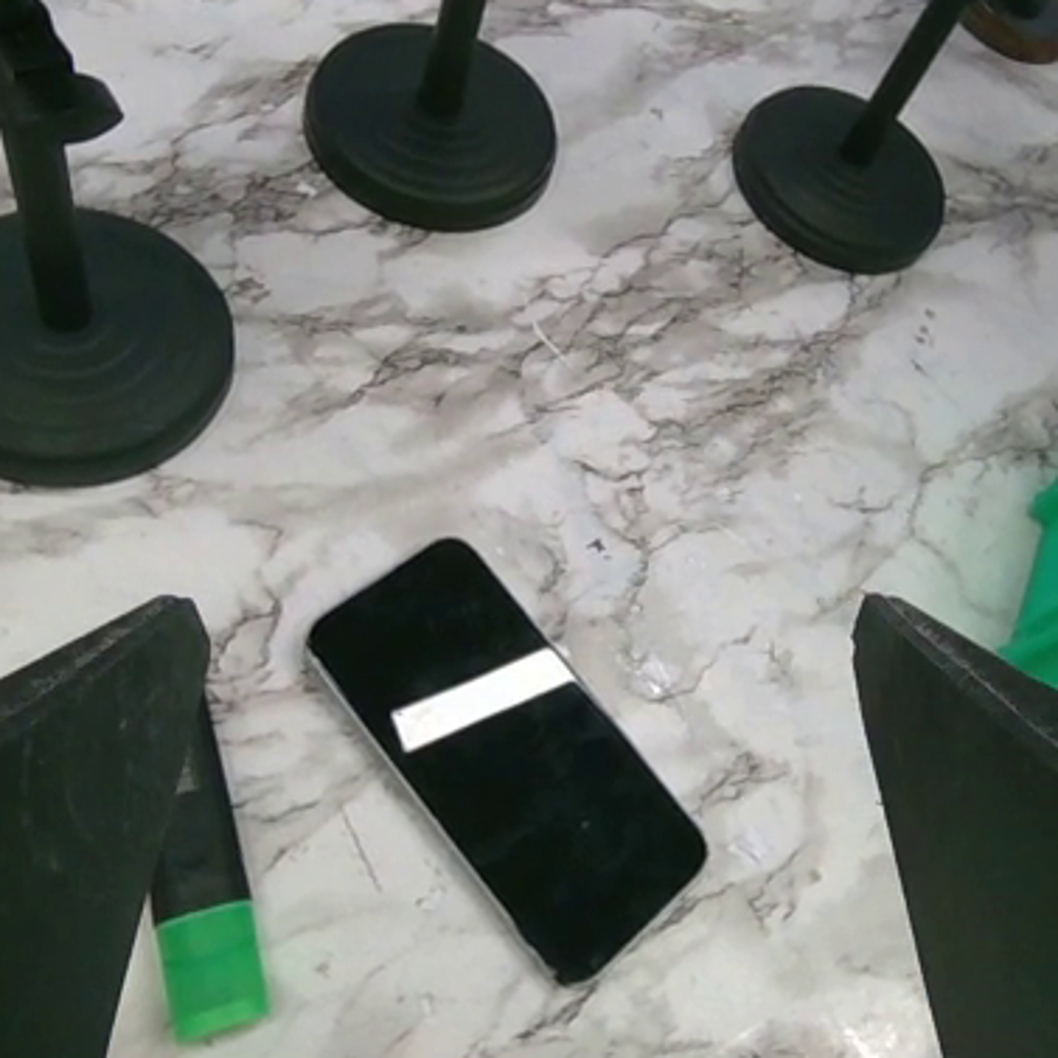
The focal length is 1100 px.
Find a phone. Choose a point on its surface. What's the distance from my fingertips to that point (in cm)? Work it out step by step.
Where the fingertips would meet: at (529, 622), depth: about 14.9 cm
Phone: at (543, 792), depth: about 36.3 cm
Ahead = object depth - fingertip depth = 36.3 - 14.9 = 21.4 cm
Right of the fingertips: about -0.5 cm
Down from the fingertips: about 8.4 cm
Total distance = sqrt(ahead^2 + right^2 + down^2) = sqrt(21.4^2 + (-0.5)^2 + 8.4^2) = 23.0 cm
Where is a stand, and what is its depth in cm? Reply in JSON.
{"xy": [430, 124], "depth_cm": 47.6}
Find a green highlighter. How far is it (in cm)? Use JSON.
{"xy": [206, 919], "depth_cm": 31.1}
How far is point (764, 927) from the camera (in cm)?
37.2
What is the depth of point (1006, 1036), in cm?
9.7
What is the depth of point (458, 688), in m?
0.371
